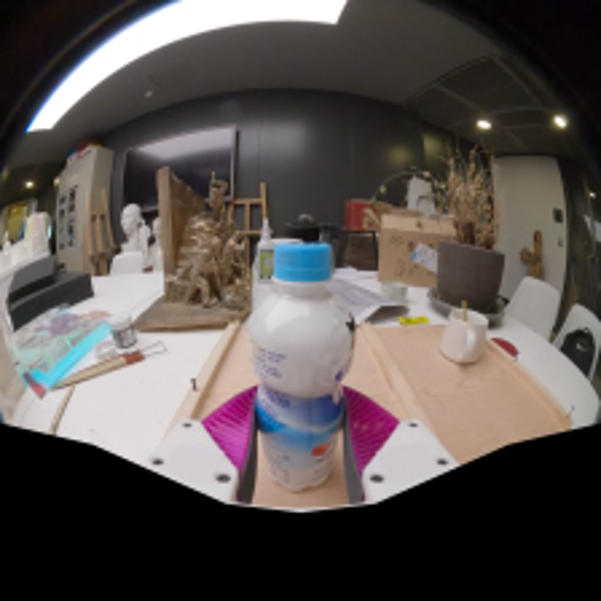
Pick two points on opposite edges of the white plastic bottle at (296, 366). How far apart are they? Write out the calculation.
Physical size ≈ 4.4 cm
Opposite edges: (256, 366), (350, 366)
Size in the image = 350 − 256 = 94 px
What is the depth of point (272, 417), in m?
0.12
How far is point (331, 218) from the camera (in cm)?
245.1
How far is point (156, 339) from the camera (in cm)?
42.2
